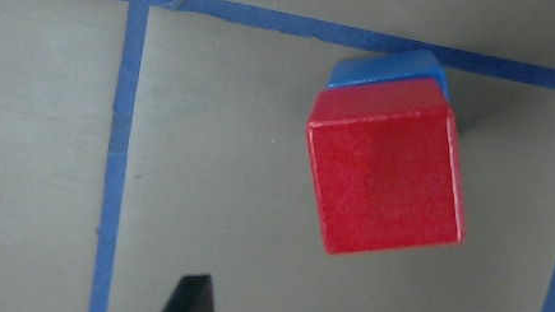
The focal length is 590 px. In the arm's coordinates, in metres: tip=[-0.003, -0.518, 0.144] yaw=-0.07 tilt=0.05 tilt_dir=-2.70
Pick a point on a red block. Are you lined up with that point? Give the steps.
Red block: at (382, 140)
Where the gripper would land: (386, 222)
Gap right in the picture ≈ -0.001 m
Gap up in the picture ≈ 0.029 m
Picture right, in the arm's axes = (cos(yaw), sin(yaw)) = (cos(-0.07), sin(-0.07)) = (0.998, -0.070)
Picture up, in the arm's axes = (-sin(yaw), cos(yaw)) = (0.070, 0.998)
Move = gap right * picture right + gap up * picture up = -0.001 * (0.998, -0.070) + 0.029 * (0.070, 0.998) = (0.001, 0.029) m
New position = tip + move = (-0.003, -0.518) + (0.001, 0.029) = (-0.002, -0.489) m
Length of the move = sqrt(0.001^2 + 0.029^2) = 0.029 m
Lined up (within 0.02 m)? 0.029 >= 0.02, so no
